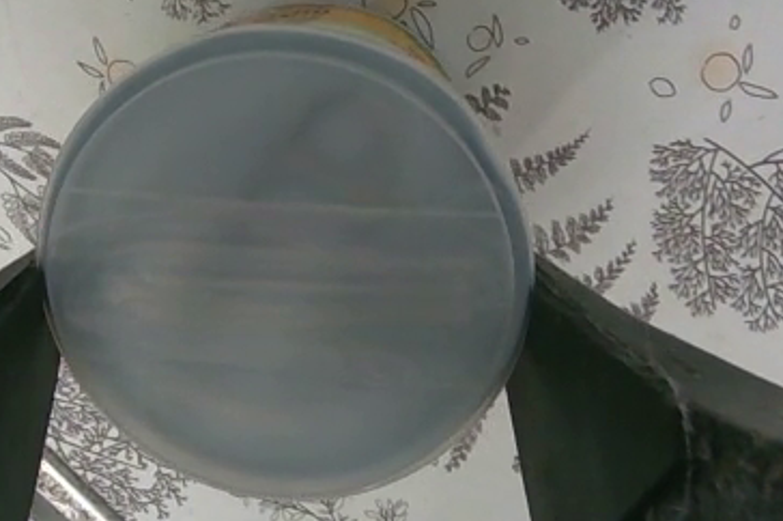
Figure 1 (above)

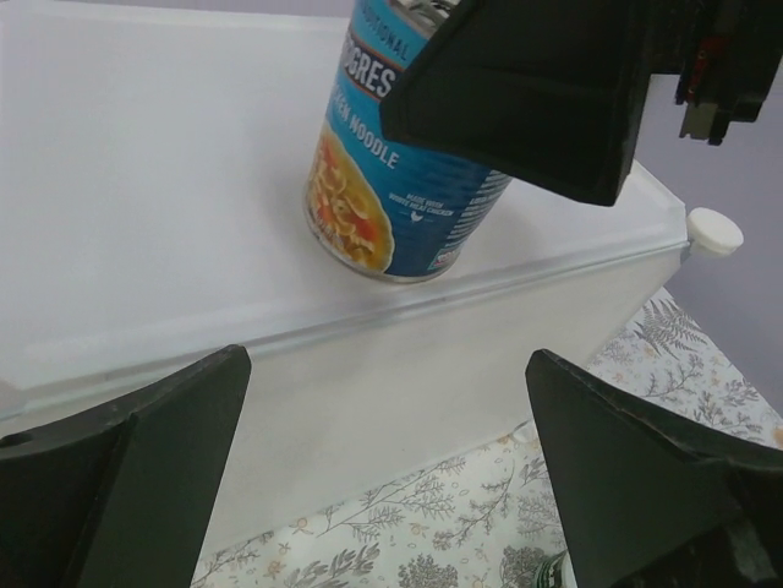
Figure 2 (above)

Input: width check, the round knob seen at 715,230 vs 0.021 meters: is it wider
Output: Yes.
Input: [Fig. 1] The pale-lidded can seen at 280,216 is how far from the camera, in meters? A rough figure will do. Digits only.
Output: 0.12
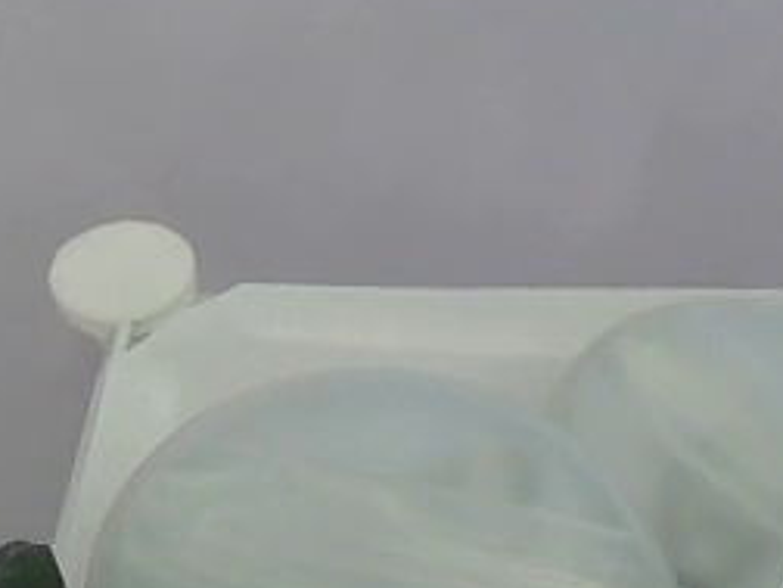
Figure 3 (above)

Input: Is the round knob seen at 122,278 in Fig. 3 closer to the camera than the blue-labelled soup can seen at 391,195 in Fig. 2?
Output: No.
